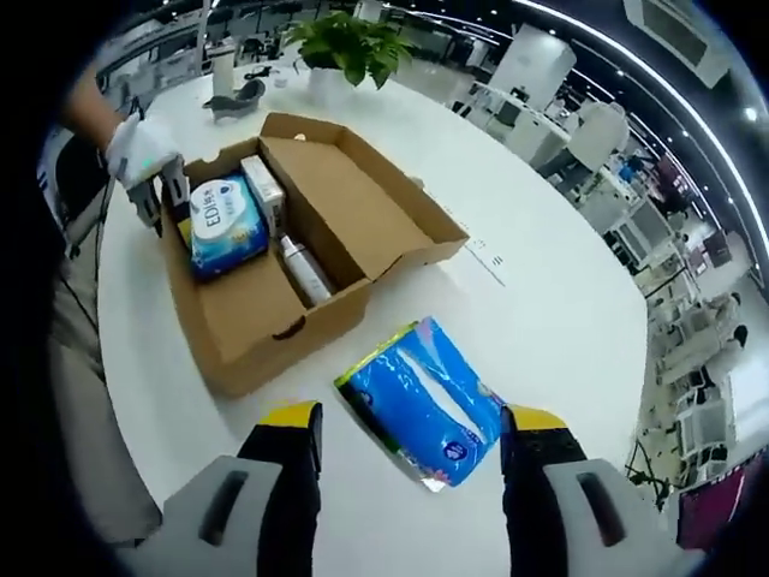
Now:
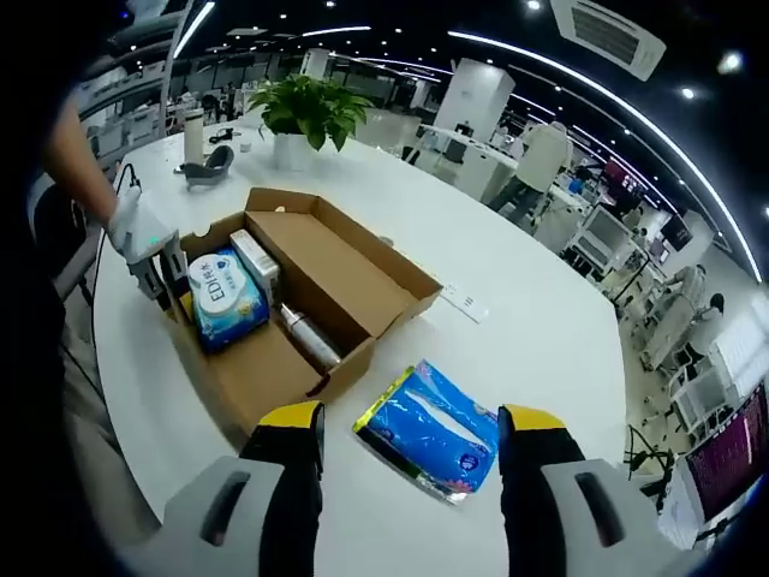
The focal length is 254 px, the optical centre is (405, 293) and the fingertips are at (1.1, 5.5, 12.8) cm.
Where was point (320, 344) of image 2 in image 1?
[315, 281]
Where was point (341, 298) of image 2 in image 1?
[342, 231]
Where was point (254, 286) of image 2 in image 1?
[255, 213]
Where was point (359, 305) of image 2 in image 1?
[362, 242]
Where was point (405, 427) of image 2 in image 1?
[389, 393]
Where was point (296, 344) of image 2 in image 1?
[290, 278]
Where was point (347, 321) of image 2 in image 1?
[346, 258]
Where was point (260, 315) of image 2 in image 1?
[256, 244]
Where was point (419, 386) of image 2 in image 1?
[416, 347]
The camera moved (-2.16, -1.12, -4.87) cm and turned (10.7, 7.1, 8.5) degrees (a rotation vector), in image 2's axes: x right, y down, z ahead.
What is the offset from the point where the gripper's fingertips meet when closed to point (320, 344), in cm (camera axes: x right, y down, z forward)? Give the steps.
In image 1: (315, 281)
Lens distortion: small
Corrected for the turn = (315, 281) rotated by (-10.7, -7.1, -8.5) degrees = (279, 346)
Disparity in x = 279 - 320 = -41 px
Pixels from centre = 279 - 405 = -126 px
Depth = (focal length * move right - pixels from centre * move ahead) / disparity = (254 * (-2.16) - (-126) * (-4.87)) / (-41) = (-548.64 - 613.62) / (-41) = -1162.26 / (-41) = 28.3 cm
Right of the camera ~ -10.0 cm
Down from the camera ~ 6.0 cm
From the fingertips = (right, down, depth) - fingertips = (-10.0, 6.0, 28.3) - (1.1, 5.5, 12.8) = (-11.1, 0.5, 15.5) cm
Between the fingers? no
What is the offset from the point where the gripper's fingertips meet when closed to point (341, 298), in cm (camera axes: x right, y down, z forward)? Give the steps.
In image 1: (342, 231)
Lens distortion: small
Corrected for the turn = (342, 231) rotated by (-10.7, -7.1, -8.5) degrees = (304, 290)
Disparity in x = 304 - 341 = -37 px
Pixels from centre = 304 - 405 = -101 px
Depth = (focal length * move right - pixels from centre * move ahead) / disparity = (254 * (-2.16) - (-101) * (-4.87)) / (-37) = (-548.64 - 491.87) / (-37) = -1040.51 / (-37) = 28.1 cm
Right of the camera = (x - centre x) * depth / focal length = (341 - 405) * 28.1 / 254 = -7.1 cm
Down from the camera = (y - centre y) * depth / focal length = (298 - 293) * 28.1 / 254 = 0.6 cm
From the fingertips = (right, down, depth) - fingertips = (-7.1, 0.6, 28.1) - (1.1, 5.5, 12.8) = (-8.2, -4.9, 15.3) cm
Between the fingers? no
